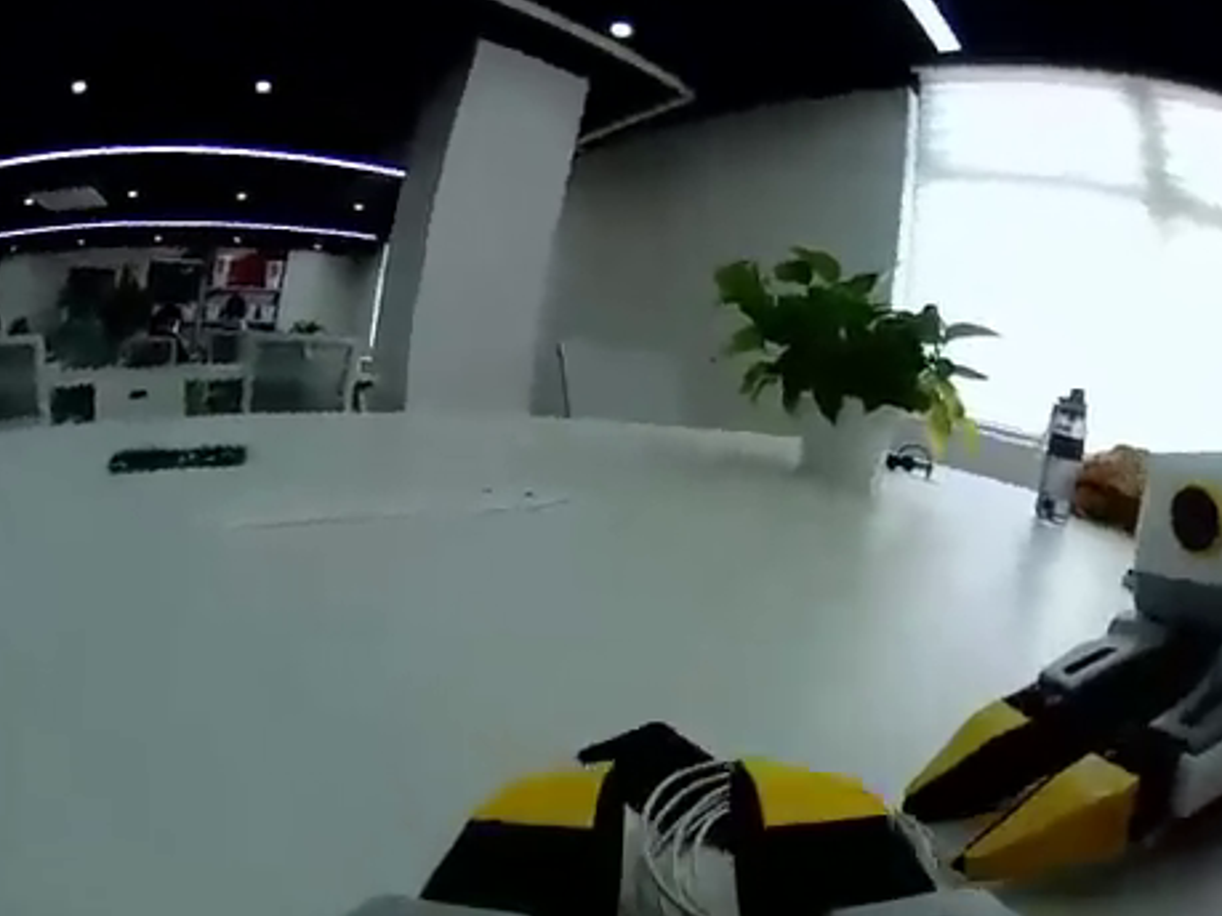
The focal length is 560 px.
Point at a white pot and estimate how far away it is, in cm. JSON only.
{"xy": [842, 454], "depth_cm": 78.5}
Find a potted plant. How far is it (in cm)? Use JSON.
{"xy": [847, 355], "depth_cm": 73.4}
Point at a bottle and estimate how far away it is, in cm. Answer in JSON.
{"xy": [1068, 427], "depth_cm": 80.8}
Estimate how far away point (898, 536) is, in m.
0.529
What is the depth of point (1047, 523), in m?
0.816
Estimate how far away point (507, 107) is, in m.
2.216
